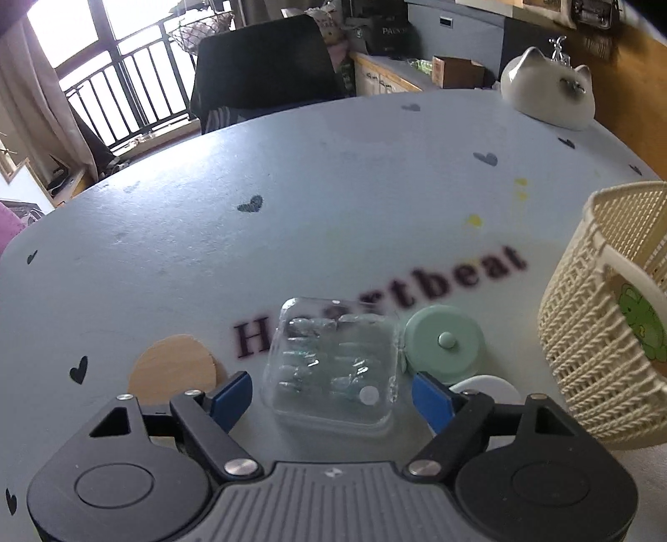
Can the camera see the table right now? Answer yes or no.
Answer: yes
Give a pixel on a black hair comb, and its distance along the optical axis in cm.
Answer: I can't see the black hair comb here.
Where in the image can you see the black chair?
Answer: <267, 70>
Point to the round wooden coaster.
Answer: <173, 367>
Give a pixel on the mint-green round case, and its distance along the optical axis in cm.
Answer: <444, 341>, 17 centimeters
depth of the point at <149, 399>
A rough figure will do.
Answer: Approximately 16 centimeters.
